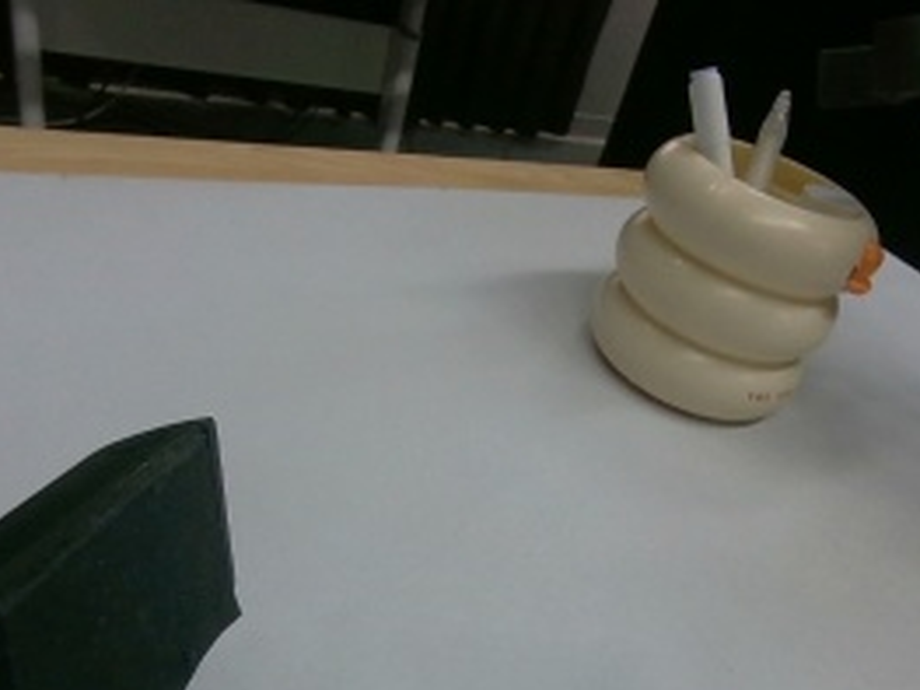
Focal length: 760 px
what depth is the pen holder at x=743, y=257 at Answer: 288 mm
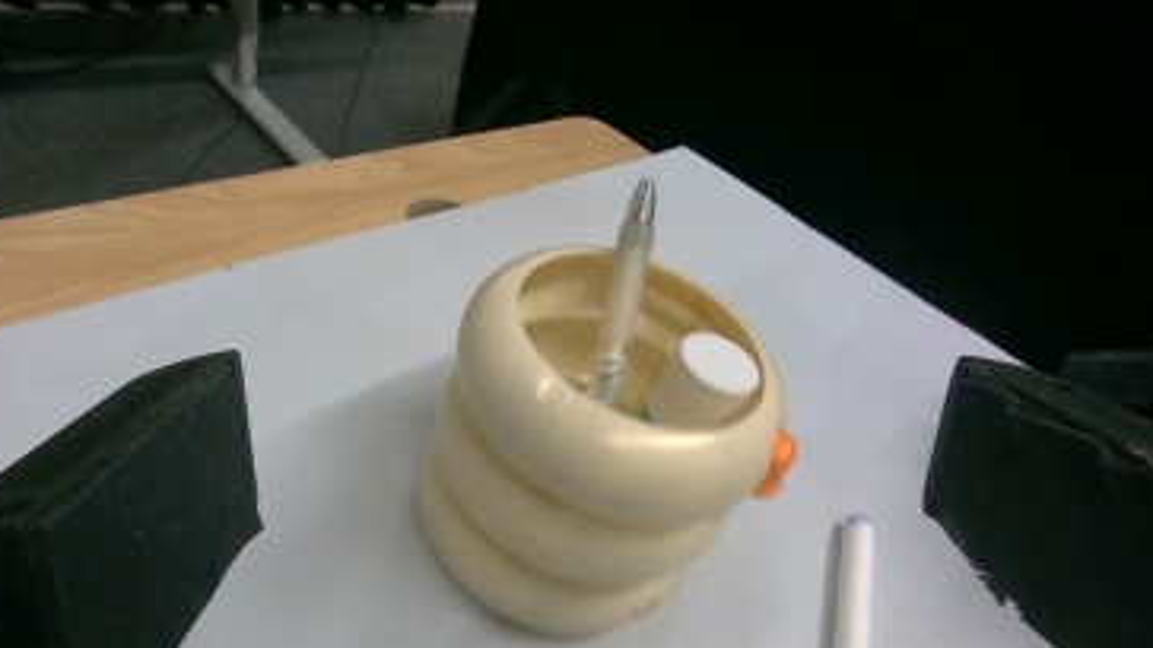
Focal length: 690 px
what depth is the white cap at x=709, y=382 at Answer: 196 mm
